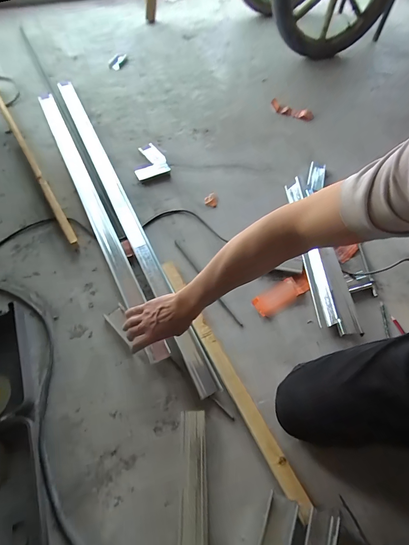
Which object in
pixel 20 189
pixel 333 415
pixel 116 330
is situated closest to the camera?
pixel 333 415

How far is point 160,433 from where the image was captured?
621 millimetres

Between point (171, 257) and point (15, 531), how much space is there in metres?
0.619

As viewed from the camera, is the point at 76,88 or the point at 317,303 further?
the point at 76,88

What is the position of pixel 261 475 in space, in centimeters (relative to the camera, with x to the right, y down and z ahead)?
(10.5, 37.3, 57.7)

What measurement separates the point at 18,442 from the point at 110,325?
10.76 inches

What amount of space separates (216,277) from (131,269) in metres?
0.381

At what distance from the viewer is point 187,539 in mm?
527

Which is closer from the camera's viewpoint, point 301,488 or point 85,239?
point 301,488

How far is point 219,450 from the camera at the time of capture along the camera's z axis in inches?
23.55

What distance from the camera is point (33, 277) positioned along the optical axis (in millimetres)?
817

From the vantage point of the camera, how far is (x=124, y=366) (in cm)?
68.0

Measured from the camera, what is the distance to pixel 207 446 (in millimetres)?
599

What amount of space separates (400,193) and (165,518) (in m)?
0.610

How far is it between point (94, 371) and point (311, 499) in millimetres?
483

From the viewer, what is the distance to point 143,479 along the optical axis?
1.884ft

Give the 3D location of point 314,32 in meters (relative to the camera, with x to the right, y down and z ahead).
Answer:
(0.471, -1.029, 1.347)

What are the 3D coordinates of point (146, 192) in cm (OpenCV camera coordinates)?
(-18.1, -25.0, 98.0)

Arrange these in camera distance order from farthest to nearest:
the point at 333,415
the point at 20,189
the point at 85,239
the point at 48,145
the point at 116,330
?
the point at 48,145 > the point at 20,189 > the point at 85,239 > the point at 116,330 > the point at 333,415

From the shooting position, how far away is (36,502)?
0.552m

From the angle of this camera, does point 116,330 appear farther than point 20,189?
No

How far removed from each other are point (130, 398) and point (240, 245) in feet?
1.345

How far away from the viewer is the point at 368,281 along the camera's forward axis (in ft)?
2.575
